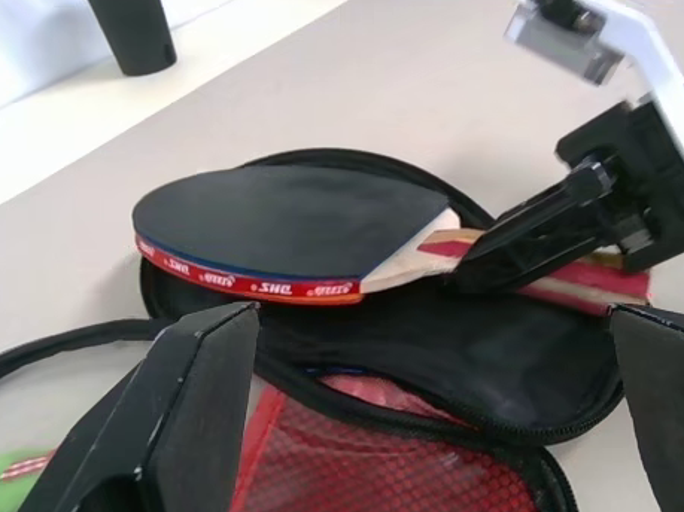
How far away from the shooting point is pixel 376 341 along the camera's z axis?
250mm

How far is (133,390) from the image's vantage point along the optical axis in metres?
0.070

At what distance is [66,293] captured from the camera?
33.6 cm

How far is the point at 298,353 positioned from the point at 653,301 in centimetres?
16.6

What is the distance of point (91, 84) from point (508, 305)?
1.842 feet

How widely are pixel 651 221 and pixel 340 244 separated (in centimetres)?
13.0

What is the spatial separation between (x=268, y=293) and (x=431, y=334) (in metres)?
0.071

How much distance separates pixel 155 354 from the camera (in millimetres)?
76

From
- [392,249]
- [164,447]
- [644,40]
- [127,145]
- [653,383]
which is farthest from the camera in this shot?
[127,145]

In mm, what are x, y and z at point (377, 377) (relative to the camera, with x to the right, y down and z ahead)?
(14, 48, 228)

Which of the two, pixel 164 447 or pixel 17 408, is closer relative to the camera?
pixel 164 447

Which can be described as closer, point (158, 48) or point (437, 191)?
point (437, 191)

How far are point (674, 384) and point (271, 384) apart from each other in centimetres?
17.7

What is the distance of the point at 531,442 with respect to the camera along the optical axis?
19.8 cm

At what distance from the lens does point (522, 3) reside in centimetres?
21.4

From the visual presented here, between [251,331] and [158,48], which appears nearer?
[251,331]

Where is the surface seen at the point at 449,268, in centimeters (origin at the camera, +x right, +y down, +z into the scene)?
(4.7, 0.6, 25.6)

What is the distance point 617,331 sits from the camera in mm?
100

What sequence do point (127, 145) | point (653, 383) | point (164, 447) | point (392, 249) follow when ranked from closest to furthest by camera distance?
point (164, 447)
point (653, 383)
point (392, 249)
point (127, 145)

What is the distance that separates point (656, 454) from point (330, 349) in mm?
171

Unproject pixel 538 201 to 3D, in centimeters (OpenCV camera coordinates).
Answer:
(7.9, -2.2, 23.2)

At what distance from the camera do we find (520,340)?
0.242 meters

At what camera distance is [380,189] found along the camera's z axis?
0.329 meters
